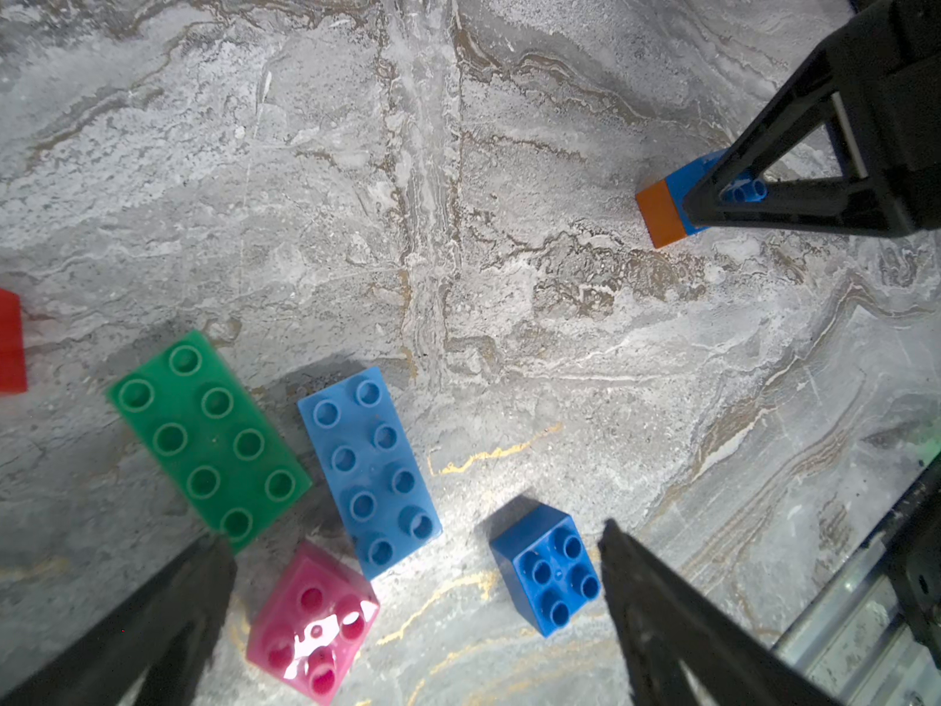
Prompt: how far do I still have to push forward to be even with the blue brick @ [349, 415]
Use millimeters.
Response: Approximately 54 mm.

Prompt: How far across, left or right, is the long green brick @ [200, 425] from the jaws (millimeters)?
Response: Left 70 mm.

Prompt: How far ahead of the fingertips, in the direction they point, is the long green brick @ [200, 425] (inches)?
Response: Approximately 1.5 in.

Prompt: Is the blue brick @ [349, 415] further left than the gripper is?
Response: Yes.

